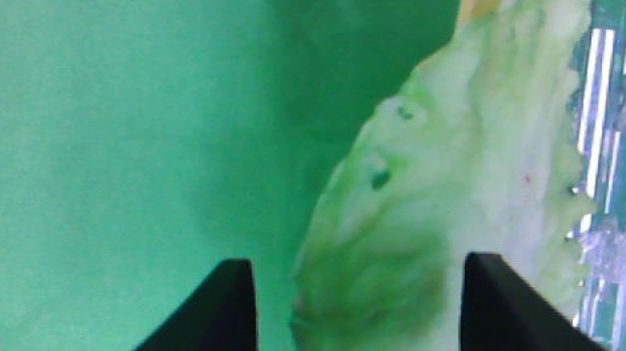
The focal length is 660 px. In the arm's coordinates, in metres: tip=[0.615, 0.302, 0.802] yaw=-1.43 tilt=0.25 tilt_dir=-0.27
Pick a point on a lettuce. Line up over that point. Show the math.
Lettuce: at (464, 186)
Where the gripper would land: (353, 302)
Error right in the image: about 0.021 m
Error up in the image: about 0.020 m
Image right, in the arm's axes = (cos(yaw), sin(yaw)) = (cos(-1.43), sin(-1.43)) = (0.140, -0.990)
Image up, in the arm's axes = (-sin(yaw), cos(yaw)) = (0.990, 0.140)
Move = error right * image right + error up * image up = 0.021 * (0.140, -0.990) + 0.020 * (0.990, 0.140) = (0.023, -0.018) m
New position = tip + move = (0.615, 0.302) + (0.023, -0.018) = (0.638, 0.284) m
Distance to move = sqrt(0.023^2 + (-0.018)^2) = 0.029 m
Lined up before moving (within 0.02 m)? 0.029 >= 0.02, so no
